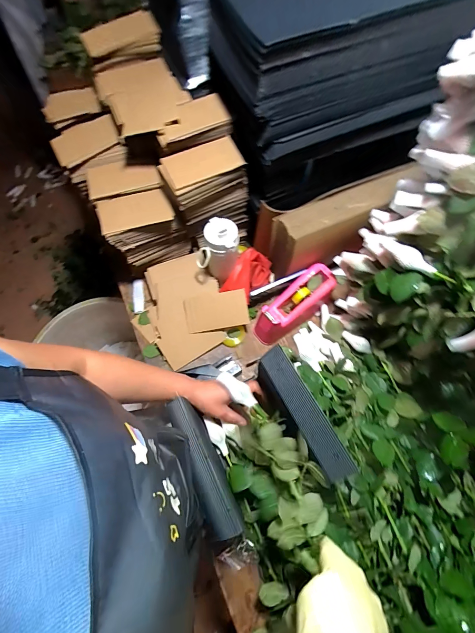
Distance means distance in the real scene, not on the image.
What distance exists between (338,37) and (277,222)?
276 mm

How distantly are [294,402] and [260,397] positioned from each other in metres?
0.110

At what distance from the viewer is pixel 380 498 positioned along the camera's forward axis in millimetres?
500

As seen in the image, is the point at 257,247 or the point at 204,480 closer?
the point at 204,480

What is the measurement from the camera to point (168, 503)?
0.302 m

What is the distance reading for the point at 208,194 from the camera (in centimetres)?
59.2

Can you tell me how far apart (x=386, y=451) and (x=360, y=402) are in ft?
0.326

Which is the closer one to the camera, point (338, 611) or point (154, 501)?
point (154, 501)

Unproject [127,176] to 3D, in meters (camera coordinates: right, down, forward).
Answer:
(-0.234, -0.298, 0.640)

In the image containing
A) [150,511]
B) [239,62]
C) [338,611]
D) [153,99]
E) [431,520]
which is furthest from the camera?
[153,99]

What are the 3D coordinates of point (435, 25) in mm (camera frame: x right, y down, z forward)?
(276, -406, 418)

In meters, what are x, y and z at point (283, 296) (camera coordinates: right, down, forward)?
(0.104, -0.045, 0.685)

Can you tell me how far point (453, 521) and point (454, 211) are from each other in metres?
0.517

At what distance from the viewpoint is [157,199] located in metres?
0.630

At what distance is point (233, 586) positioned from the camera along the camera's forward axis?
0.538 m

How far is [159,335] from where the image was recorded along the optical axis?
70.9cm

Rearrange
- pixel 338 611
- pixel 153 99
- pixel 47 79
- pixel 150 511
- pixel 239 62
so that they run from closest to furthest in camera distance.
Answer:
1. pixel 150 511
2. pixel 338 611
3. pixel 239 62
4. pixel 153 99
5. pixel 47 79

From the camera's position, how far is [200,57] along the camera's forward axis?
601 mm

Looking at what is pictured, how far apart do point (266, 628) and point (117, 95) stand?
3.807 ft

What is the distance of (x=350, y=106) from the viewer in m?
0.498

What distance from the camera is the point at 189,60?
614 mm

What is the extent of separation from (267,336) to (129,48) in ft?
2.232

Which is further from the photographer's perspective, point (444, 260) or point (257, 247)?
point (257, 247)
